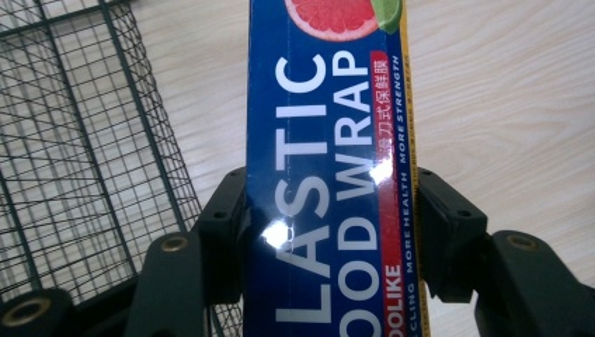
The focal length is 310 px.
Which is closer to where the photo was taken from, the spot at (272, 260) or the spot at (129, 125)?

spot at (272, 260)

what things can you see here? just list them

food wrap box, wire basket, black gripper jaws, light wood-look surface

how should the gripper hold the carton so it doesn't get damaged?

grip the sides gently, don't crush it

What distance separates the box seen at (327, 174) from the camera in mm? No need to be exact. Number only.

81

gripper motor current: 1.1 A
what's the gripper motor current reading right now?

1.1 A

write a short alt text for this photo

a black gripper holds a blue printed box above a light wood-look surface, beside a dark wire basket.

